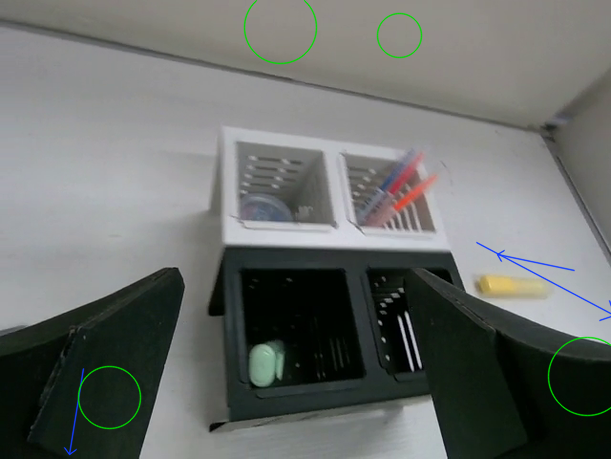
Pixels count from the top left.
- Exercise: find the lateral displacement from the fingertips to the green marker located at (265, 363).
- left 19 mm
